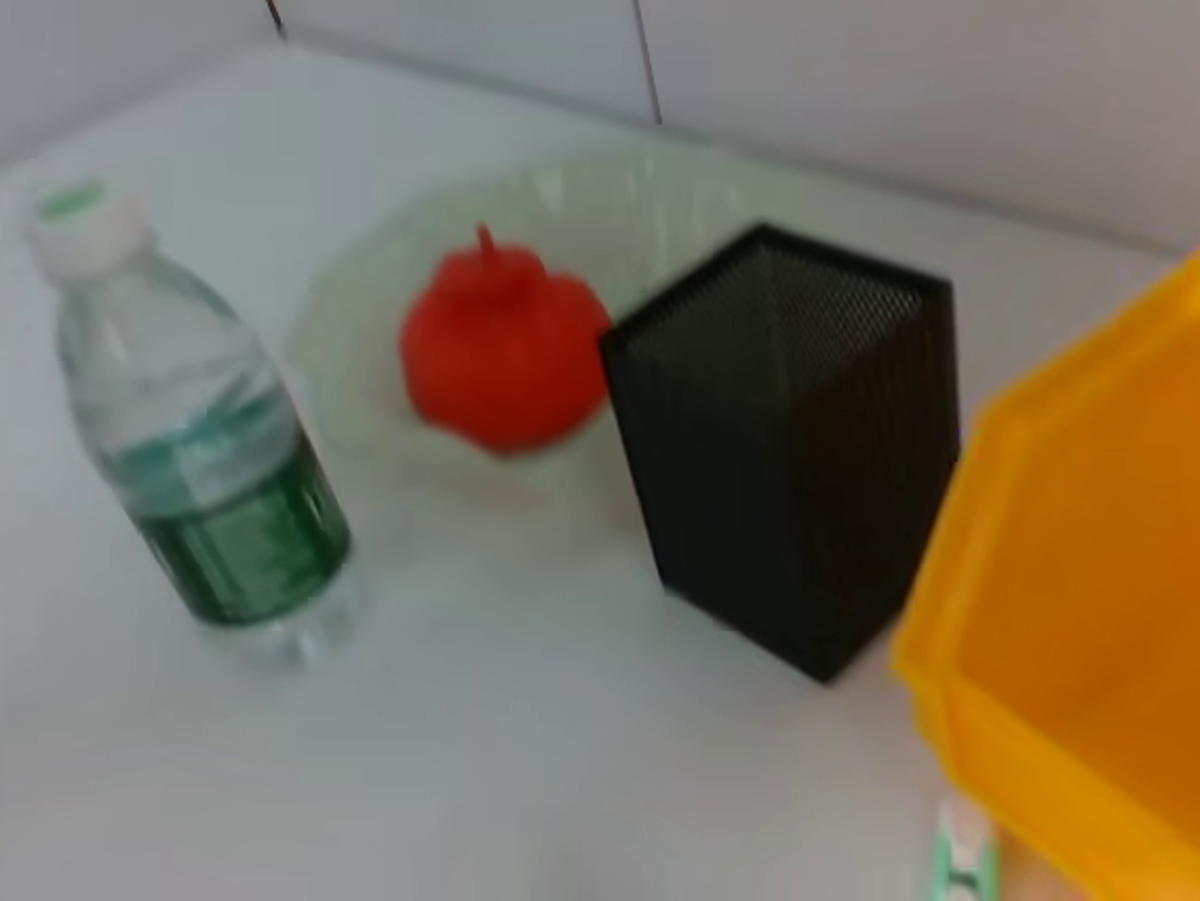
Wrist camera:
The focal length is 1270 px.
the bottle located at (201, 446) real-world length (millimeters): 160
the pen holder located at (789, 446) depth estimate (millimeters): 323
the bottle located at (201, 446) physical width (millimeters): 60
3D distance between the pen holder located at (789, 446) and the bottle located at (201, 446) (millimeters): 178
